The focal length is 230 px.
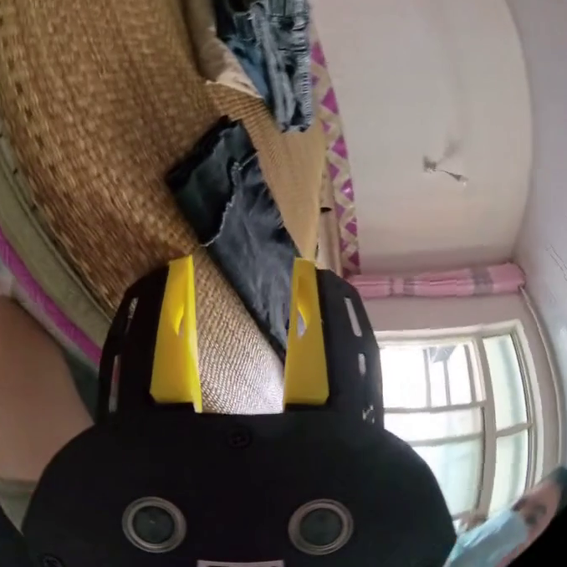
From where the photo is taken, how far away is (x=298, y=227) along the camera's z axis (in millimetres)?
659

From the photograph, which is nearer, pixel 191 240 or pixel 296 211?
pixel 191 240

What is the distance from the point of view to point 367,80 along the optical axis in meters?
1.636

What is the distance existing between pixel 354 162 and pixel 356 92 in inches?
28.71

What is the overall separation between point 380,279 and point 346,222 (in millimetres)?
798

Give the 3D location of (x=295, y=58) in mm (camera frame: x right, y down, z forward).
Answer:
(38, -365, 279)

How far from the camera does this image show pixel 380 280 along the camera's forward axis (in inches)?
110.00

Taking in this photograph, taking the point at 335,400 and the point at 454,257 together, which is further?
the point at 454,257

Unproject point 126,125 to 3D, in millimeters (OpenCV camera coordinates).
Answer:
(-123, -126, 133)

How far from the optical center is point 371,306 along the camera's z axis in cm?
280.5

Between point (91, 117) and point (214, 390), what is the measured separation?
0.285 m

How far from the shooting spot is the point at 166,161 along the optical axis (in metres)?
0.184

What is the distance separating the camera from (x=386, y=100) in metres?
1.724

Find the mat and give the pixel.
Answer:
(66, 65)

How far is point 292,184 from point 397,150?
82.97 inches

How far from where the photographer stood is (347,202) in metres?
2.556

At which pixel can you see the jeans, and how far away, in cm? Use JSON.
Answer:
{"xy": [213, 186], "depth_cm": 22.6}

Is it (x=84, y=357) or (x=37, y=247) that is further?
(x=84, y=357)

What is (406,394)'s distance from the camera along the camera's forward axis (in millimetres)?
2250
